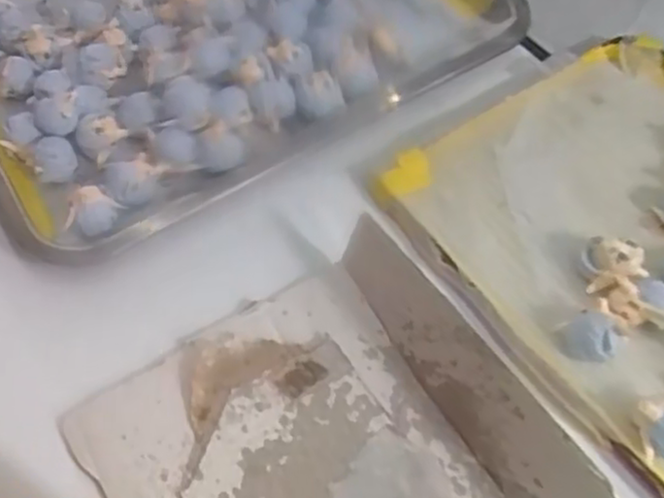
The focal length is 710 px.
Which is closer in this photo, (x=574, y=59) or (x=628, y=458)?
(x=628, y=458)

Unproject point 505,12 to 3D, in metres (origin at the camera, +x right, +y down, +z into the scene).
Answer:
(0.107, -0.154, 0.485)

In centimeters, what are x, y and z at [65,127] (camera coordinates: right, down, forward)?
(-15.6, -7.1, 39.0)

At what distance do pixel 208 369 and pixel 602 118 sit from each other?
0.912 ft

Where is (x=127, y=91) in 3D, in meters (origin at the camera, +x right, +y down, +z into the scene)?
(-0.127, -0.097, 0.417)

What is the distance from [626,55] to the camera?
0.48 m

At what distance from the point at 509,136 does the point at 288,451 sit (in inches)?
9.04

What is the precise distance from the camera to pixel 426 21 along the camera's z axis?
1.618ft

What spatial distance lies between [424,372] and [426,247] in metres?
0.07

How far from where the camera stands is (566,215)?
42.3 cm

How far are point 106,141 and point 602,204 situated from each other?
281 mm

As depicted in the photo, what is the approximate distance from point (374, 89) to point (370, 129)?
26 mm

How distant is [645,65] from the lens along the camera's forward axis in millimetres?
474

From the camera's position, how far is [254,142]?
420 millimetres

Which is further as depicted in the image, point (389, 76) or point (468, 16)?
point (468, 16)

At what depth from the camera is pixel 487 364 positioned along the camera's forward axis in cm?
31.7

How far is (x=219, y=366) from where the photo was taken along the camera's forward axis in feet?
1.14

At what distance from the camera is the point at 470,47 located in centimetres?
45.8

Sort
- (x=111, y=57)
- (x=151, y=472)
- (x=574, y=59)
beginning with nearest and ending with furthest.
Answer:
1. (x=151, y=472)
2. (x=111, y=57)
3. (x=574, y=59)

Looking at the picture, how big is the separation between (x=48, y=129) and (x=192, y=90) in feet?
0.29

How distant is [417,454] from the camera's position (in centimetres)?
33.8

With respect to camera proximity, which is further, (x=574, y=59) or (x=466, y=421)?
(x=574, y=59)

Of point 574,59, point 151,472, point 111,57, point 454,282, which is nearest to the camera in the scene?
point 151,472
